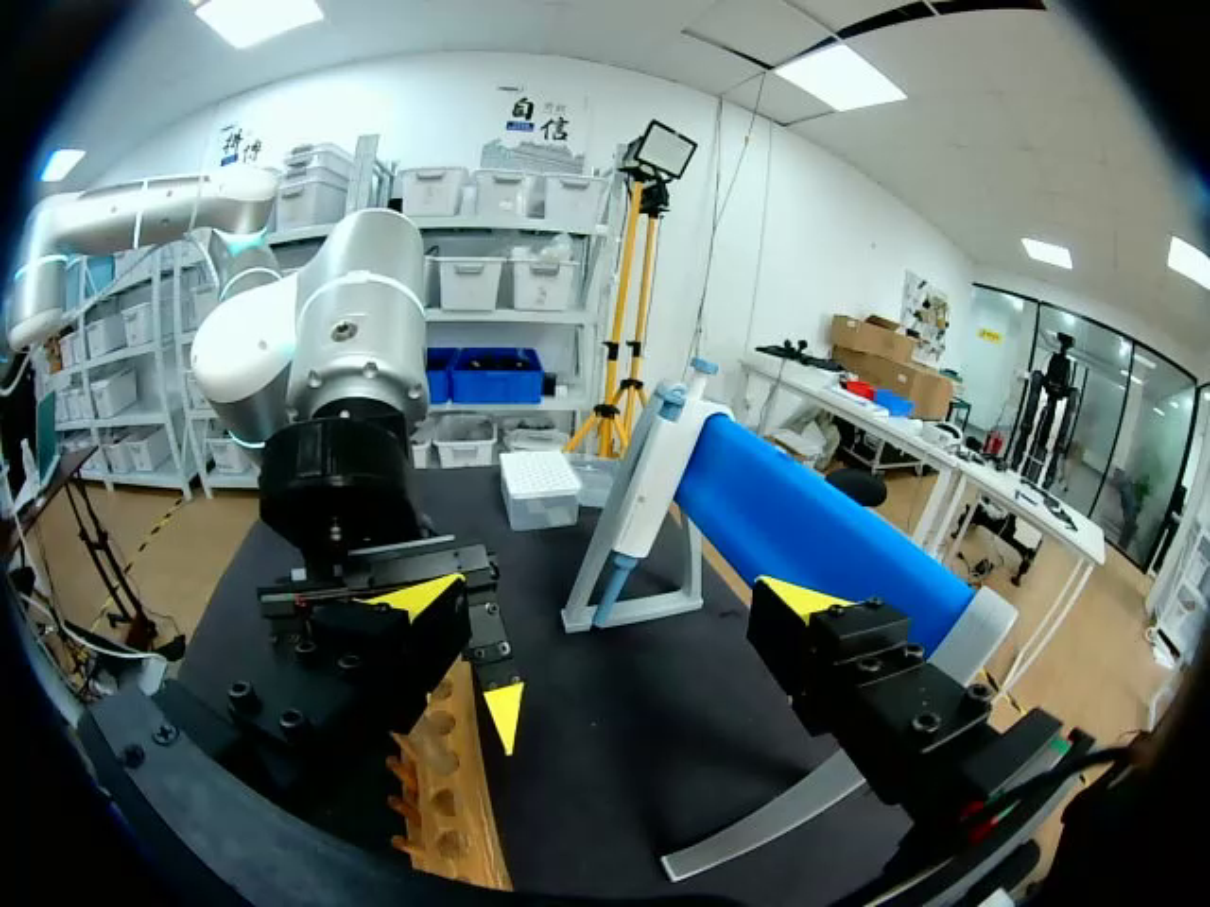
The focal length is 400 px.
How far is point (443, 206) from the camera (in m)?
1.39
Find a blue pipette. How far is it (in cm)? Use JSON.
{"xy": [655, 484], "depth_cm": 26.2}
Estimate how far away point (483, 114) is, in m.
1.61
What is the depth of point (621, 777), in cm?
23.9
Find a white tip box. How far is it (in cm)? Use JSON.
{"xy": [543, 488], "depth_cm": 55.4}
